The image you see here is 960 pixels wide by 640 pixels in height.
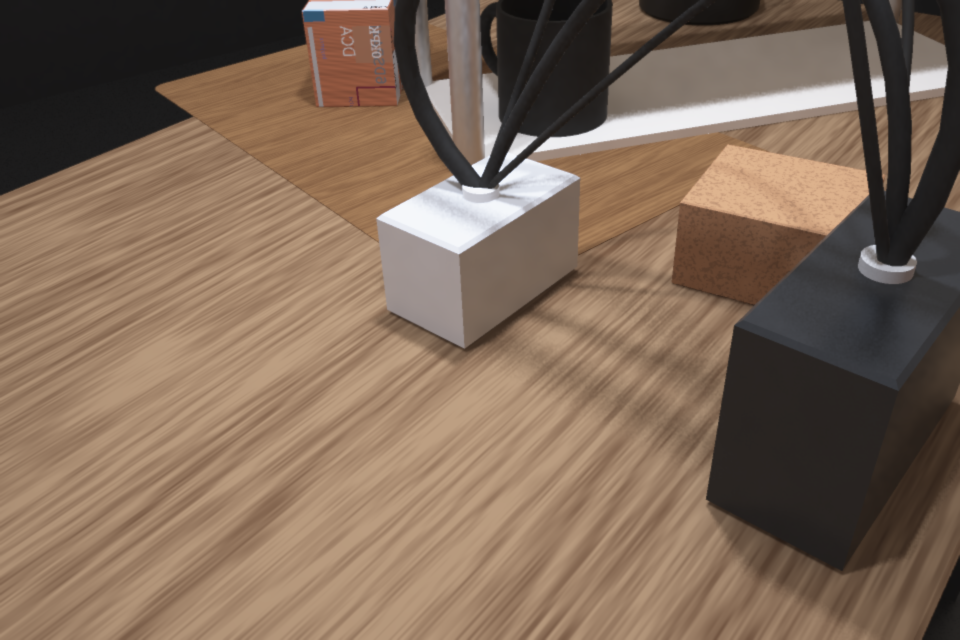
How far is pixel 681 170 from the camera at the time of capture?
1.933ft

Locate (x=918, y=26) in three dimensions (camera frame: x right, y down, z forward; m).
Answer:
(0.395, -0.264, 0.803)

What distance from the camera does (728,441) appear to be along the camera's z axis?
330mm

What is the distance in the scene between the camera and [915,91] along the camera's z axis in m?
0.664

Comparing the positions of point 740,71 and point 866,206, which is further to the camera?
point 740,71

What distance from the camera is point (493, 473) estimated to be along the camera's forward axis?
37.3cm

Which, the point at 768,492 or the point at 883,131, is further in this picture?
the point at 883,131

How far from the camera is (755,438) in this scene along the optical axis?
32.1cm

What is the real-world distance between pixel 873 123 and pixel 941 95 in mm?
465

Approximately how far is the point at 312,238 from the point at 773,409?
314 mm

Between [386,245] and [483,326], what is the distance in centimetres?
6.3

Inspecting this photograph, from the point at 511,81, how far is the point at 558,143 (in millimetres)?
53

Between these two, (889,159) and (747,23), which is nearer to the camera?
(889,159)

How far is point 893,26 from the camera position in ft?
0.942

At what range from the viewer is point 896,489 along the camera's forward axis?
1.173 ft

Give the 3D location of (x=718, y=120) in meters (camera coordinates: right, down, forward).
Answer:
(0.170, -0.142, 0.635)

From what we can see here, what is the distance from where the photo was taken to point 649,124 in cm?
63.3
